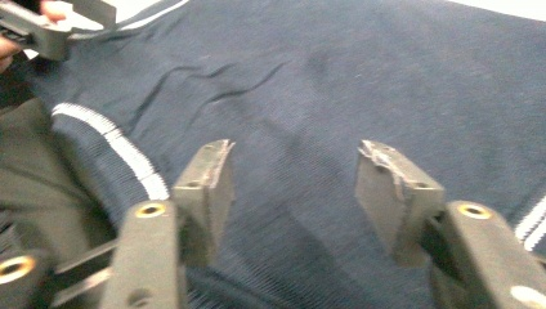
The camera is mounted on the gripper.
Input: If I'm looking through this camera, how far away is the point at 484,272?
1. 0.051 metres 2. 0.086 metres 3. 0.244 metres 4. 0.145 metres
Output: 1
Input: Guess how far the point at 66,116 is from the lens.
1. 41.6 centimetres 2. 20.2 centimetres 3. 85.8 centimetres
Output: 2
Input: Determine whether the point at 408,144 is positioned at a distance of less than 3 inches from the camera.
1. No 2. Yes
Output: 1
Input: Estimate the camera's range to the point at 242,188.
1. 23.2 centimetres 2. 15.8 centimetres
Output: 2
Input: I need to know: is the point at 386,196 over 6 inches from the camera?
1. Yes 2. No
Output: 2
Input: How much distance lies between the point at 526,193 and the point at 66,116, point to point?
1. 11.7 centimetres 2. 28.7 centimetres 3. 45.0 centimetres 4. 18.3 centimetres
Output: 2
